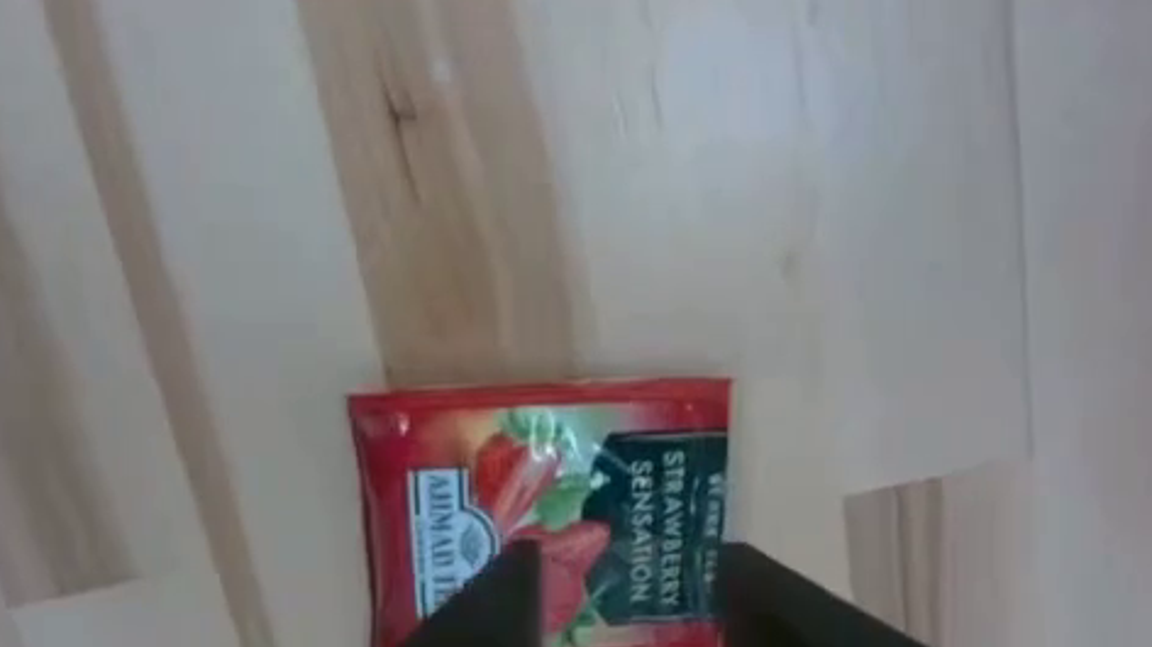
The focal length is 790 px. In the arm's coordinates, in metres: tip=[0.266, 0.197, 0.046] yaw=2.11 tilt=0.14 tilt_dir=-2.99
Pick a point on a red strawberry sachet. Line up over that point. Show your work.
Red strawberry sachet: at (577, 467)
Spot straight below the gripper: (594, 465)
Gap right in the image ≈ -0.004 m
Gap up in the image ≈ 0.000 m
Image right, in the arm's axes = (cos(yaw), sin(yaw)) = (cos(2.11), sin(2.11)) = (-0.513, 0.858)
Image up, in the arm's axes = (-sin(yaw), cos(yaw)) = (-0.858, -0.513)
Move = gap right · image right + gap up · image up = -0.004 · (-0.513, 0.858) + 0.000 · (-0.858, -0.513) = (0.002, -0.003) m
Goal = tip + move = (0.266, 0.197) + (0.002, -0.003) = (0.268, 0.194) m
Distance to move = √(0.002² + (-0.003)²) = 0.004 m
Lined up to begin with (within 0.02 m)? 0.004 < 0.02, so yes
